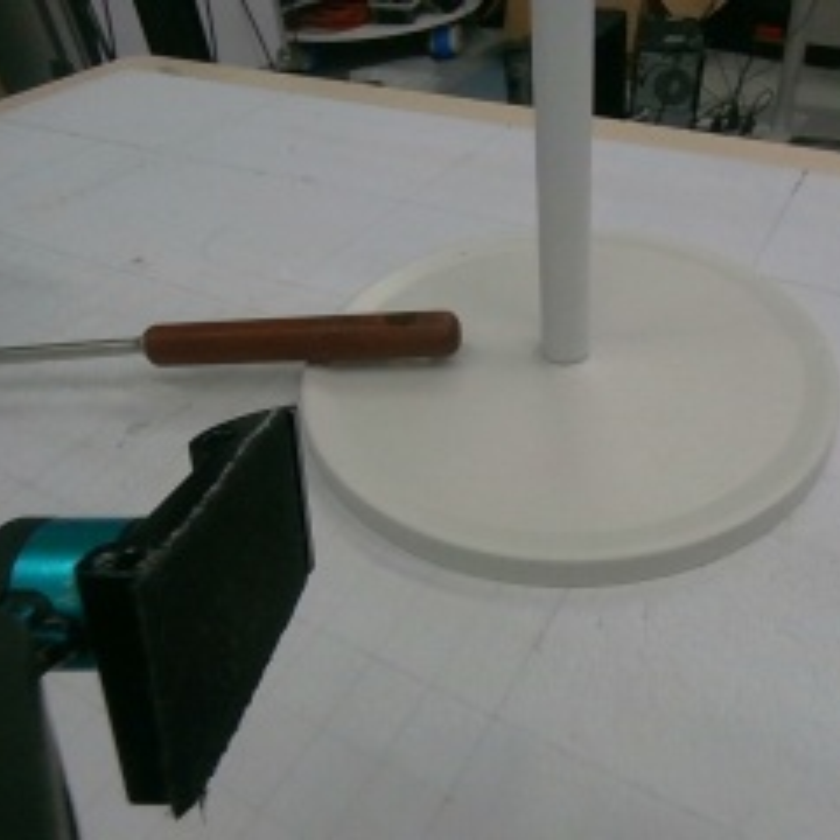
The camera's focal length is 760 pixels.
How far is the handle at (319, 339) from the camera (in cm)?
30.2
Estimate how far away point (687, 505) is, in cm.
24.1
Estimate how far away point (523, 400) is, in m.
0.284
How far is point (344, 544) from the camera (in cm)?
25.0
